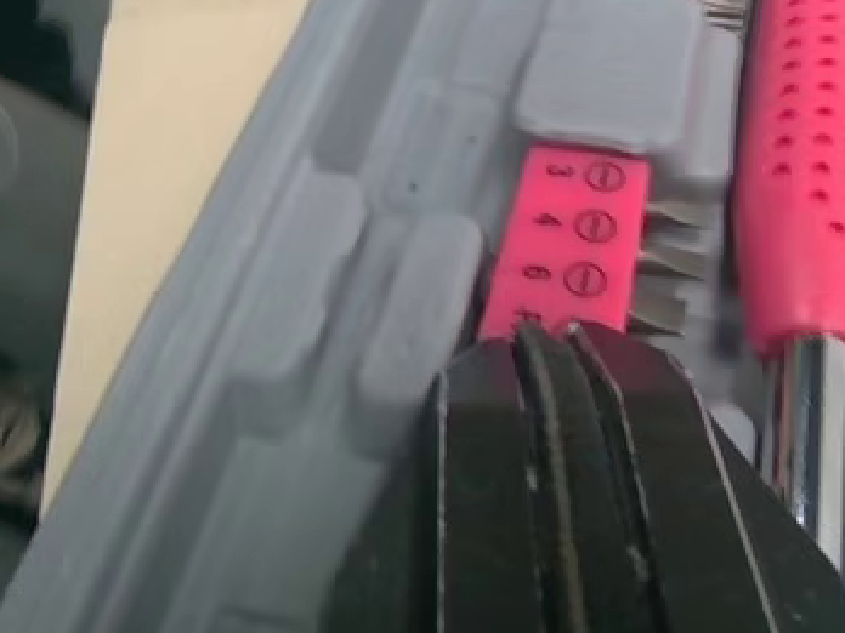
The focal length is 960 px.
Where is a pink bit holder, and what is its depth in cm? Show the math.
Position in the image: (571, 241)
Edge pixels: (503, 237), (637, 258)
Span in the image = sqrt((637 - 503)^2 + (258 - 237)^2) = 136 px
Real span: about 1.7 cm
Distance from the camera = focal length * real span / span in the image = 960 * 1.7 / 136 = 12.0 cm
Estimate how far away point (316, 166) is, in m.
0.131
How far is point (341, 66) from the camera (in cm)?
13.9
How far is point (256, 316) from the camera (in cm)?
11.5
